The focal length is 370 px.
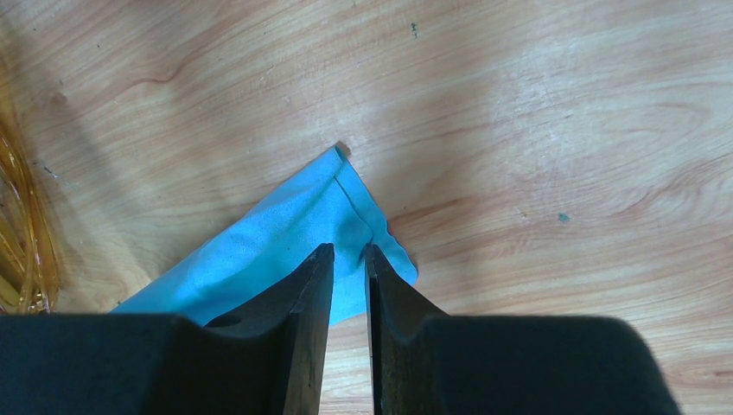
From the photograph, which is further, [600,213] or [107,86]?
[107,86]

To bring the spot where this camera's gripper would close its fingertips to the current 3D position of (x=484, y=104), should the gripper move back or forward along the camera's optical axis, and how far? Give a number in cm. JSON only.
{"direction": "back", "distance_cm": 2.8}

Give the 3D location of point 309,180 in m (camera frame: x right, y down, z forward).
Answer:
(-0.021, -0.010, 0.143)

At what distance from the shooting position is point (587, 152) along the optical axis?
0.12m

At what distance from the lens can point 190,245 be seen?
18.0 centimetres

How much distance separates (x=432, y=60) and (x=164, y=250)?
0.16 metres

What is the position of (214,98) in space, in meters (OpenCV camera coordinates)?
(-0.058, -0.042, 0.145)

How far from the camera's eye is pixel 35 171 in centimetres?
18.6

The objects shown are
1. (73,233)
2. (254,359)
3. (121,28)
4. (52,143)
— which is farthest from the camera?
(73,233)

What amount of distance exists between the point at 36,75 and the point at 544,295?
0.23 m

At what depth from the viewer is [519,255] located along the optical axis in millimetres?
140

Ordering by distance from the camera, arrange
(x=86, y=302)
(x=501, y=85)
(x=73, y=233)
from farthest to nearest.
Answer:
(x=86, y=302), (x=73, y=233), (x=501, y=85)

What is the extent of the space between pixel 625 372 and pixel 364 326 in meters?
0.15

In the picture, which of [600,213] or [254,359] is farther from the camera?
[600,213]

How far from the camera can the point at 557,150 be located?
0.12 metres

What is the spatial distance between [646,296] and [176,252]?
0.667 ft

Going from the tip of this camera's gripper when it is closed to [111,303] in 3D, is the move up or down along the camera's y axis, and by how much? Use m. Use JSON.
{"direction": "down", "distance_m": 0.038}

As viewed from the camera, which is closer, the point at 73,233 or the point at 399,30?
the point at 399,30

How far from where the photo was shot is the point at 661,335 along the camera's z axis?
0.457 feet

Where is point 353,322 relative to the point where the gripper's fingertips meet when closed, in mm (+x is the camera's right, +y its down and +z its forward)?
(1, 35, 26)

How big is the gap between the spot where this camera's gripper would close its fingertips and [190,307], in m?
0.07

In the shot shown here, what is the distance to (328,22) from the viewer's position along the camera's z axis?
12.3cm

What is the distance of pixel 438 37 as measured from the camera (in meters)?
0.12

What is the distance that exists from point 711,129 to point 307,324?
12.9cm

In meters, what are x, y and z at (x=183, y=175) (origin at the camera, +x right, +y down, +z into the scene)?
(-0.080, -0.013, 0.164)

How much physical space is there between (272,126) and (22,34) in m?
0.12

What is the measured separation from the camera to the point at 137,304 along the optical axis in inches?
6.07
